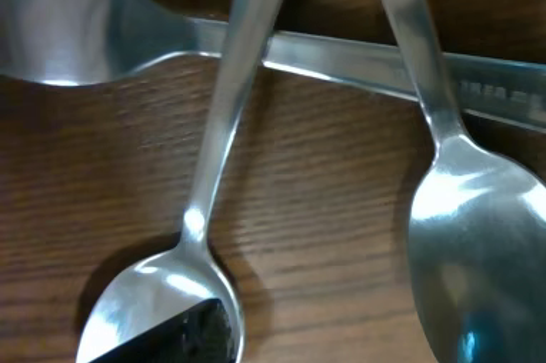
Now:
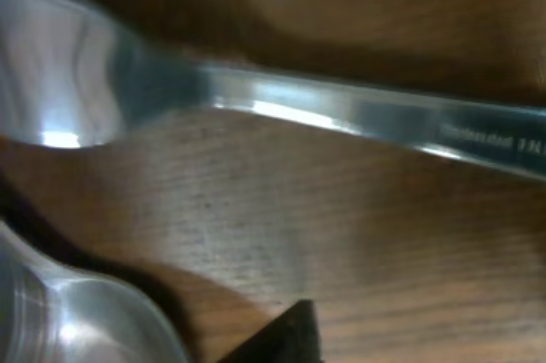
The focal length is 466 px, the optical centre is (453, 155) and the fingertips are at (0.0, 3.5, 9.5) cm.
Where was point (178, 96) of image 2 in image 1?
[168, 43]
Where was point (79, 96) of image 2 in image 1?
[78, 41]
